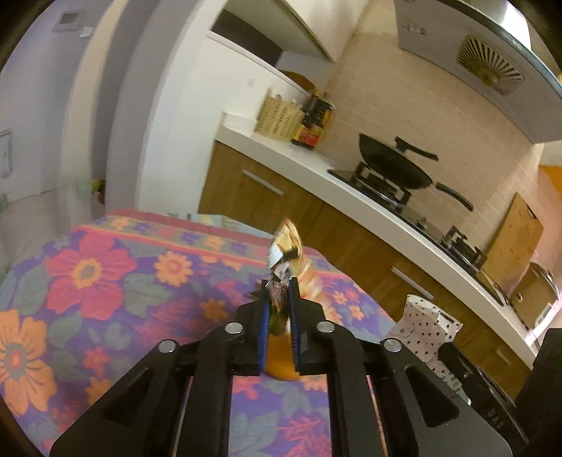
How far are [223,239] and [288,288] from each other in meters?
0.238

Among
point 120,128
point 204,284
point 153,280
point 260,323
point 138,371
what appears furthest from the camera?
point 120,128

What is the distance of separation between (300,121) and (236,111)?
0.291 metres

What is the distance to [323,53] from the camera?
0.788 m

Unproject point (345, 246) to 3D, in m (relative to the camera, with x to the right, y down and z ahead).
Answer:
(0.162, 0.036, 0.528)

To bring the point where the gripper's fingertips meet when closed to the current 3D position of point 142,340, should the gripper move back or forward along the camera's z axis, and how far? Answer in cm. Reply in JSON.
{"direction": "forward", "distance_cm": 2.4}

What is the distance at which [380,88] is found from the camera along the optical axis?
808 mm

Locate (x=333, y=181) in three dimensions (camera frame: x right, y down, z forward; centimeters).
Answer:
(12.9, -12.7, 51.3)

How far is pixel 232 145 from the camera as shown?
602 mm

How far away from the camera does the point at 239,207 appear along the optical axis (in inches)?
25.83

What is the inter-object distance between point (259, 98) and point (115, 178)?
57.5 centimetres

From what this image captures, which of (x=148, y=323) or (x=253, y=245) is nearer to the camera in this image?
(x=148, y=323)

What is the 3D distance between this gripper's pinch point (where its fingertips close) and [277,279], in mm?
7

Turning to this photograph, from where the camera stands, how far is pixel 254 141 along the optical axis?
562mm

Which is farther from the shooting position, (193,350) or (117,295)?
(117,295)

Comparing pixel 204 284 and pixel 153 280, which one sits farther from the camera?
pixel 204 284

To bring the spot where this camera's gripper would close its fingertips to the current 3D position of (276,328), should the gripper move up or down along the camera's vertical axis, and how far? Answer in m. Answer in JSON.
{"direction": "down", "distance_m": 0.021}

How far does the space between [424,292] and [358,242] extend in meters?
0.220

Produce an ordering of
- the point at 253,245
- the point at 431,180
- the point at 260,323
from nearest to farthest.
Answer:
the point at 260,323 → the point at 253,245 → the point at 431,180

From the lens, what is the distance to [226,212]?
69.1 centimetres

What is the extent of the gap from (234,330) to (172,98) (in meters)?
0.546

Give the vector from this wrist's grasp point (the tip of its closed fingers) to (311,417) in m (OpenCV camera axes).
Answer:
(0.030, 0.145, 0.021)

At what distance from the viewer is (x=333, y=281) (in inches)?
13.76

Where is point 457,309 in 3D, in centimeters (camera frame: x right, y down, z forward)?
(46.4, 20.2, 40.2)

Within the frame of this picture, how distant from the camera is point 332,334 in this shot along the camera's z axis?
7.5cm

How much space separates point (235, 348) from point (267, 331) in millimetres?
16

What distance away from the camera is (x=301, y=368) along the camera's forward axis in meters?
0.068
